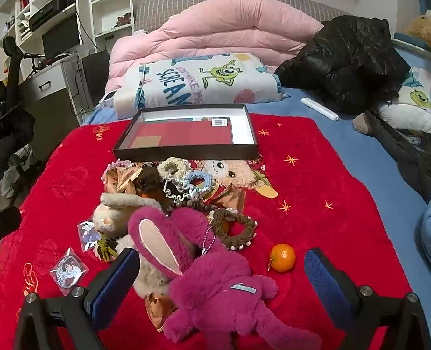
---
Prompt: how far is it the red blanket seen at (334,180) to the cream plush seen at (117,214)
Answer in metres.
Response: Somewhere around 0.39 m.

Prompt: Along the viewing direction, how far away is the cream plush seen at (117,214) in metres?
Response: The depth is 0.22 m.

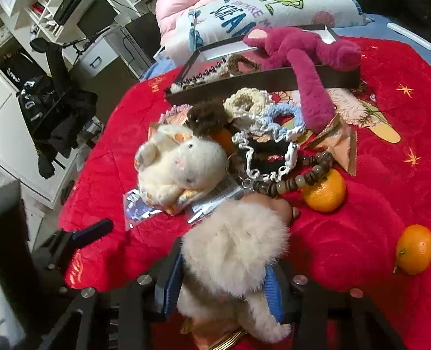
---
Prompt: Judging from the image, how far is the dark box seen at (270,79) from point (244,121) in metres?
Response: Close to 0.09 m.

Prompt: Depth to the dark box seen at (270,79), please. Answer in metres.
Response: About 0.24 m.

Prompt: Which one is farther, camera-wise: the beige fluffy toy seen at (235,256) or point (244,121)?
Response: That would be point (244,121).

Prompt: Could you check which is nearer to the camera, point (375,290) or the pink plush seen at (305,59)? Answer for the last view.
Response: Point (375,290) is closest.

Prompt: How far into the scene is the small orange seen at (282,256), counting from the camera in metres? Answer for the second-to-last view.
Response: About 0.23 m from the camera.

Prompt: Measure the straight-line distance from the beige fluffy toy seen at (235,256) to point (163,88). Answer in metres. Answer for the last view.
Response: Best guess: 0.45 m.

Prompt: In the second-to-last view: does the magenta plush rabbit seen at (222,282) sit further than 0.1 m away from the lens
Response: Yes.

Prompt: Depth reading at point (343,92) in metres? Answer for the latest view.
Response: Close to 0.21 m.

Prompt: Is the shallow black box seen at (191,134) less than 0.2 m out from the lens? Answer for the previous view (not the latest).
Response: No.

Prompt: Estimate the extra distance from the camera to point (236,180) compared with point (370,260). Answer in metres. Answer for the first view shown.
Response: Point (236,180) is 0.15 m farther back.

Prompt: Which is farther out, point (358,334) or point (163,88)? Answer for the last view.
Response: Probably point (163,88).

